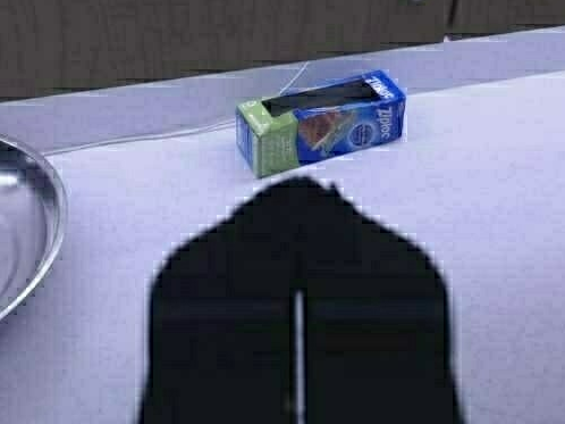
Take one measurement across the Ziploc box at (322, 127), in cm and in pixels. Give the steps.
Physical span ≈ 7.3 cm
Edge pixels: (313, 88), (330, 156)
Span in the image = √((330 - 313)² + (156 - 88)²) = 70 px
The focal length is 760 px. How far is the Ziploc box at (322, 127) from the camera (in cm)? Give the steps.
Depth = focal length × physical span / span in the image = 760 × 7.3 / 70 = 79.3 cm
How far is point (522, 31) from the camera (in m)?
0.87
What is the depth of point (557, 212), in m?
0.77
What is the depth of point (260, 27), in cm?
75.0
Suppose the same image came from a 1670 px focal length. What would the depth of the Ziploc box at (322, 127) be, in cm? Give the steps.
Depth = focal length × physical span / span in the image = 1670 × 7.3 / 70 = 174.2 cm
